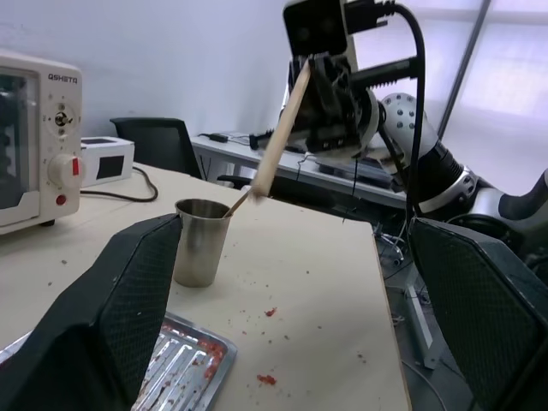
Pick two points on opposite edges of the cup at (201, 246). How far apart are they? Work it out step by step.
Actual span: about 9.6 cm
Edge pixels: (200, 286), (203, 200)
Apparent span = sqrt((203 - 200)^2 + (286 - 200)^2) = 86 px
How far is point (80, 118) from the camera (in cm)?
38.2
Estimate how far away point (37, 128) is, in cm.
34.7
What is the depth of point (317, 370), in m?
0.289
